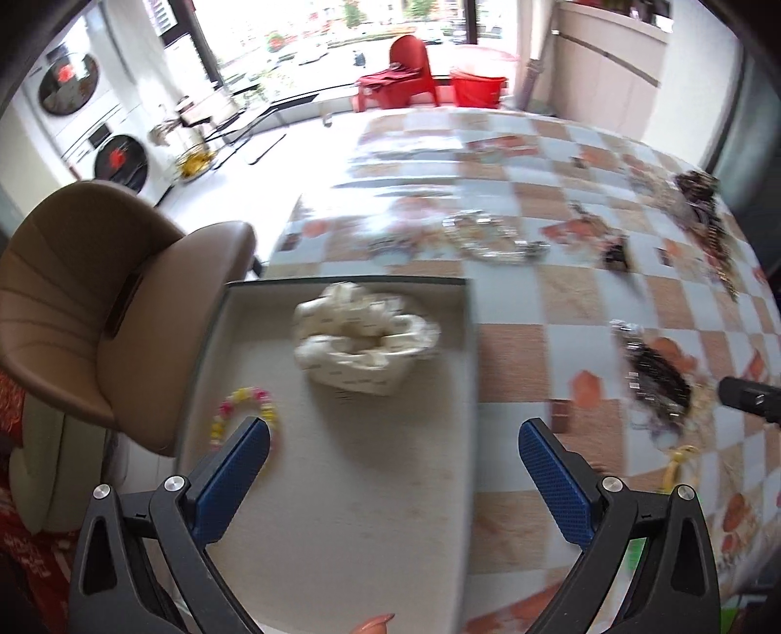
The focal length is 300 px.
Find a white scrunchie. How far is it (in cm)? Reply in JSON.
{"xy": [356, 337], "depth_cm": 20.3}
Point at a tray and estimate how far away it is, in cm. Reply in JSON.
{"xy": [354, 523], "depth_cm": 17.1}
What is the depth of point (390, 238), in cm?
28.3
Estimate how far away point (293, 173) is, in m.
1.346
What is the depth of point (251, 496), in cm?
18.4
